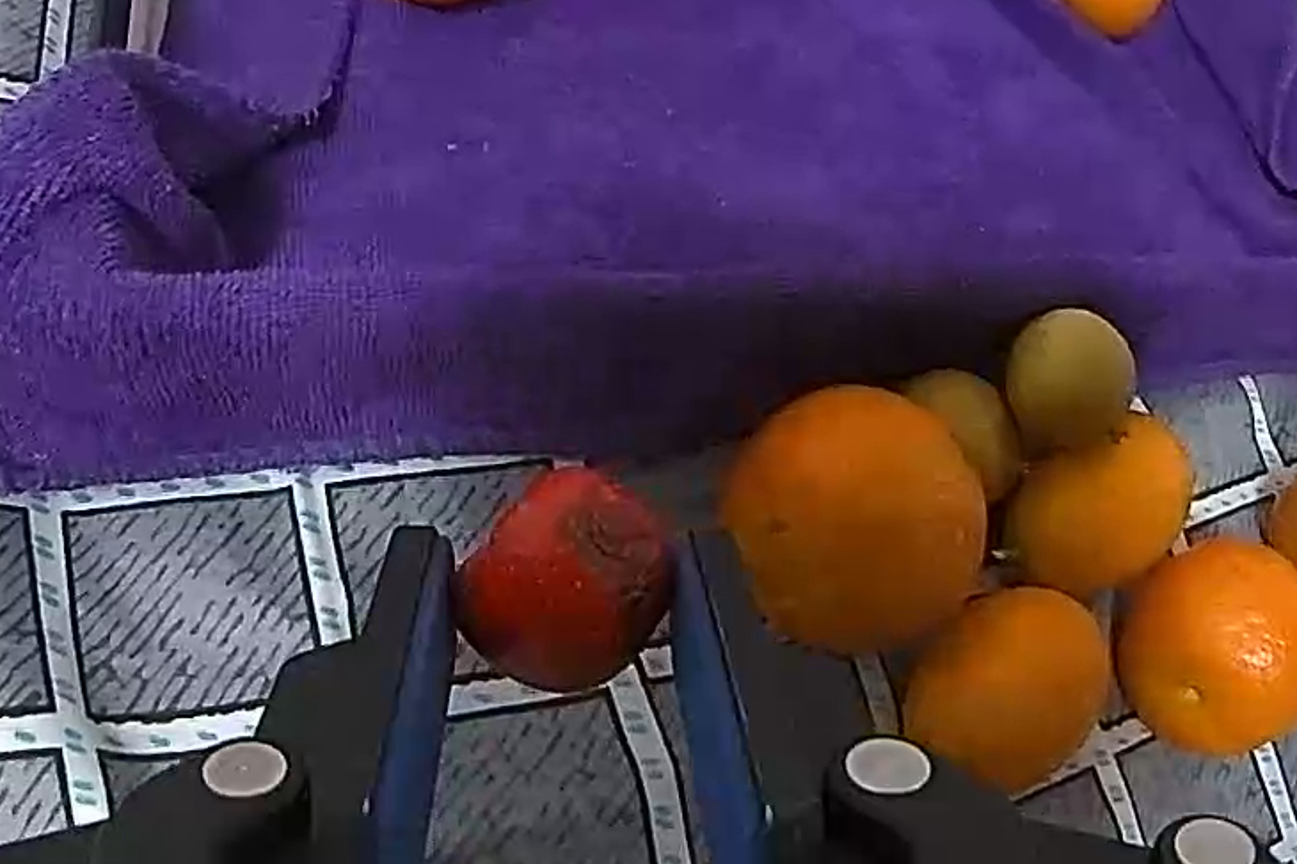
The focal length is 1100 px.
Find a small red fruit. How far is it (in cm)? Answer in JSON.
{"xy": [562, 592], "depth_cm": 10.7}
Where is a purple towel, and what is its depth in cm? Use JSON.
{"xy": [779, 128], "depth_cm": 22.5}
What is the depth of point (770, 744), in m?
0.08
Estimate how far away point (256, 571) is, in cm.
15.4
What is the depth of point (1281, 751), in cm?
17.2
